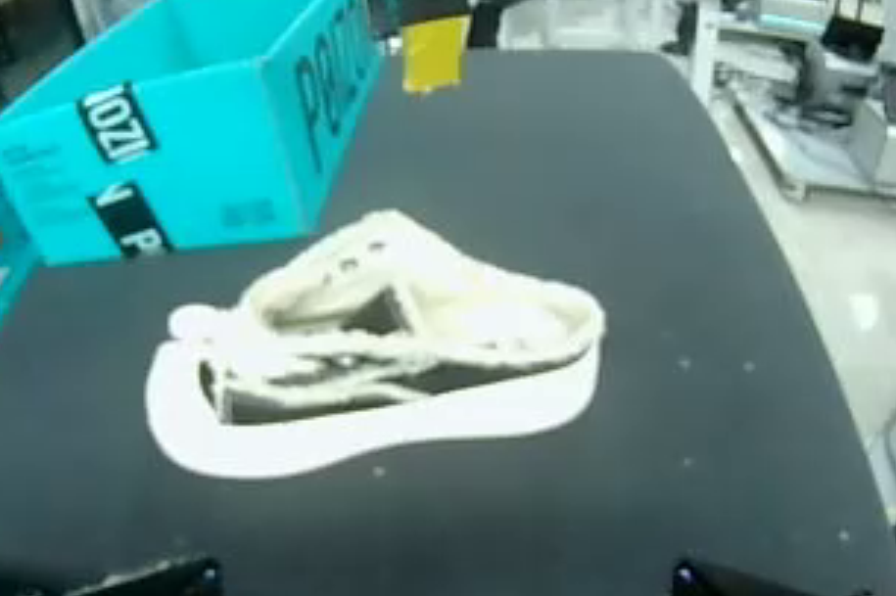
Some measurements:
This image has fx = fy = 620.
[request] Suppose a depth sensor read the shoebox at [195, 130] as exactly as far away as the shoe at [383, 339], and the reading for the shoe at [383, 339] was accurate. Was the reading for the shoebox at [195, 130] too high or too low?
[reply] Too low.
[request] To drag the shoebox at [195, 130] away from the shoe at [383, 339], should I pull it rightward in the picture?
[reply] No.
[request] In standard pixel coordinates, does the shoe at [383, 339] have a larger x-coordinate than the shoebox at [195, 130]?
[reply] Yes.
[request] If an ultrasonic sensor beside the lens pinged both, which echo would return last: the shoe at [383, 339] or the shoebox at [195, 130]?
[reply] The shoebox.
